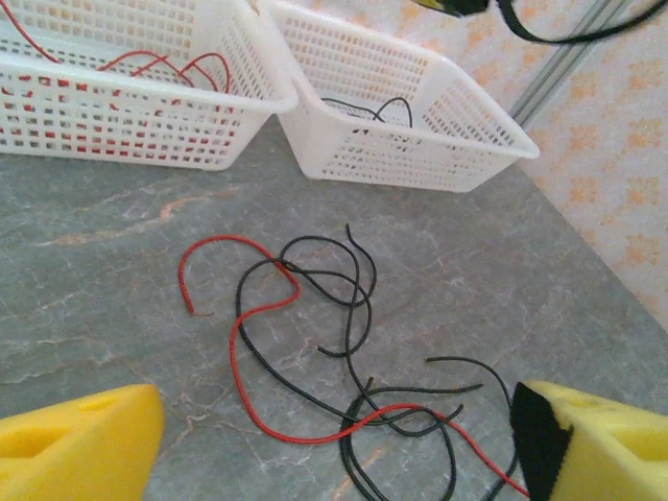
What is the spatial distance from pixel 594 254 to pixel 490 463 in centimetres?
48.0

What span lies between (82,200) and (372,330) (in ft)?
0.86

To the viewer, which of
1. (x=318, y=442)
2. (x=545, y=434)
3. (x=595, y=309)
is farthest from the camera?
(x=595, y=309)

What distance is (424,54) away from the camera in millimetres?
644

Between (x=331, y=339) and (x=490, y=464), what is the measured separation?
15.6 cm

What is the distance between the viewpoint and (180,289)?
12.27 inches

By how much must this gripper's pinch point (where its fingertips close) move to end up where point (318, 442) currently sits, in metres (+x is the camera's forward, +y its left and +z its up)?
(0.180, 0.008, -0.093)

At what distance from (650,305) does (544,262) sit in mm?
238

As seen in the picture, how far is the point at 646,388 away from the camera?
47.0cm

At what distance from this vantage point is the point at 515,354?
1.371 feet

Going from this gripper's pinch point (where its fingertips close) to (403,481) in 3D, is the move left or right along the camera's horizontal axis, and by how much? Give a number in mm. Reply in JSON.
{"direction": "right", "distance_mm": 51}

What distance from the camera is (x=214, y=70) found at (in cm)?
48.4

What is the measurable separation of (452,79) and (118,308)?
59.3 centimetres

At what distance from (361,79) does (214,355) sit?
498 mm

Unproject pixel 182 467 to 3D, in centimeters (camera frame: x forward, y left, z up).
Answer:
(23.6, 8.5, -12.5)

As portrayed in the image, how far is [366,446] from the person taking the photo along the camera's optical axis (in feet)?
0.95

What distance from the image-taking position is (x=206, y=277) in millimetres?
329

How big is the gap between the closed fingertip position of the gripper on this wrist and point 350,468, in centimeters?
20.9

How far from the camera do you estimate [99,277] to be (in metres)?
0.29

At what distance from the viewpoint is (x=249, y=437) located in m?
0.26

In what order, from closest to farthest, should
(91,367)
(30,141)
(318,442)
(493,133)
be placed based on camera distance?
(91,367) < (318,442) < (30,141) < (493,133)

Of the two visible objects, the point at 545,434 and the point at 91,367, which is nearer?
the point at 545,434

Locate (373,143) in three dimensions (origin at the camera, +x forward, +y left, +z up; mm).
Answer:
(421, -45, 111)

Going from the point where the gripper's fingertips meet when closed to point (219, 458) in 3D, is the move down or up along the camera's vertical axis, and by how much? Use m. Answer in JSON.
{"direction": "down", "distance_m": 0.091}

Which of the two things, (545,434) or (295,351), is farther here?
(295,351)

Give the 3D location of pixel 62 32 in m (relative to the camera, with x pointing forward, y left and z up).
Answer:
(0.441, 0.289, 0.237)
